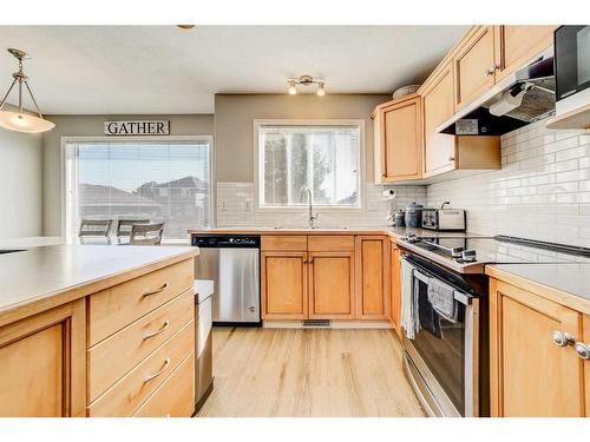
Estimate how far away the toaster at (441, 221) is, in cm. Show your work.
Edge pixels: (421, 221), (466, 221)
True size ~ 37.9 cm
Size in the image = 466 - 421 = 45 px
Focal length ~ 310 px
Depth = focal length * true size / size in the image = 310 * 37.9 / 45 = 261.1 cm
